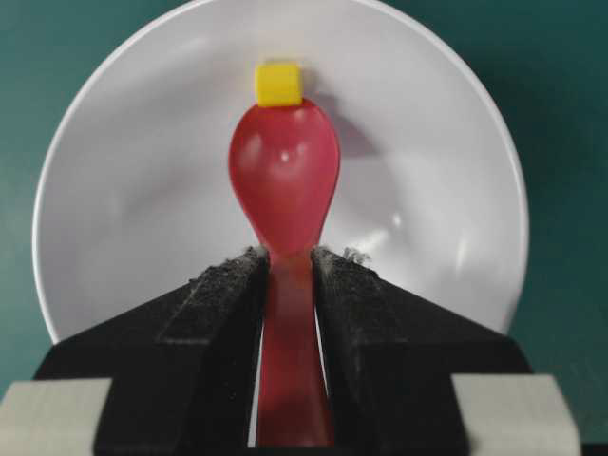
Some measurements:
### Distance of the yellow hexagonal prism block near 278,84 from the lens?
Roughly 200 mm.

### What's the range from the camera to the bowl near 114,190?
Roughly 218 mm.

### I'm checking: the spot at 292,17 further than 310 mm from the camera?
Nope.

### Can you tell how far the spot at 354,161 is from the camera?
Roughly 234 mm.

